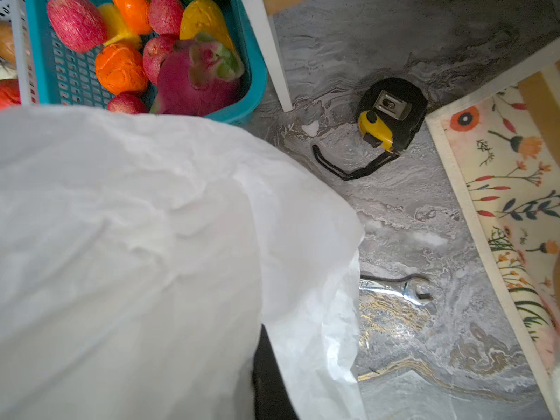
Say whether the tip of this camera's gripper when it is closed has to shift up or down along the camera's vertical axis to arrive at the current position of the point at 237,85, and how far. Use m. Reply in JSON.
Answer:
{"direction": "up", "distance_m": 0.175}

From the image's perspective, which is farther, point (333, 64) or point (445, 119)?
point (333, 64)

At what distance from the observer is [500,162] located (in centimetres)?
24.5

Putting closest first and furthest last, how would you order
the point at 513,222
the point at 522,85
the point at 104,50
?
the point at 522,85
the point at 513,222
the point at 104,50

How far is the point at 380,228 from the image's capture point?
0.291 metres

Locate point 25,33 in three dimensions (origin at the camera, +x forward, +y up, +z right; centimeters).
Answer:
(24.9, 20.7, -31.6)

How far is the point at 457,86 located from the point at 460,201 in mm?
119

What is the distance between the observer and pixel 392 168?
290 mm

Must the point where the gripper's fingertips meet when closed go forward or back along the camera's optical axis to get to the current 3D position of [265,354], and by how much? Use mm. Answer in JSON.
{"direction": "back", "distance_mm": 19}

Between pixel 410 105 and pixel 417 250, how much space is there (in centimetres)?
14.8

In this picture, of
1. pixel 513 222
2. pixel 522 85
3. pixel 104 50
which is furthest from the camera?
pixel 104 50

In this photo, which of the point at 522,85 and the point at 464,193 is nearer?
the point at 522,85

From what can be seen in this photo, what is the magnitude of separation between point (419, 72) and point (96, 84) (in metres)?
0.418

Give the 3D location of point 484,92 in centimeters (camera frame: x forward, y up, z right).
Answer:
(23.2, 9.9, 18.1)

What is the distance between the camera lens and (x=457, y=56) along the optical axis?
0.282 metres

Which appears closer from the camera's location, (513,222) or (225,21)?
(513,222)

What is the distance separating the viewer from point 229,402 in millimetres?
59

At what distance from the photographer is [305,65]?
0.992 feet

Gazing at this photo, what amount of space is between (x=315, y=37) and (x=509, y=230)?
0.292m

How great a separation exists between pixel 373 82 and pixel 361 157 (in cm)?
8.4

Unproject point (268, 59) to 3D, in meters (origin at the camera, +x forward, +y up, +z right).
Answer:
(0.191, 0.117, -0.011)

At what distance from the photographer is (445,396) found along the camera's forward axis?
28.3 centimetres

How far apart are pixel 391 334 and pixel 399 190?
15.5 cm

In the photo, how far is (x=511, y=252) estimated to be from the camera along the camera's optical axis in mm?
269

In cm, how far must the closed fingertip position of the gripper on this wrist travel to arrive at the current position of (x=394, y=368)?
26.9

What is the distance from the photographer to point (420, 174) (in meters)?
0.286

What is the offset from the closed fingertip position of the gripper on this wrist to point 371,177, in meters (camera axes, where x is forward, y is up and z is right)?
(0.198, 0.084, 0.119)
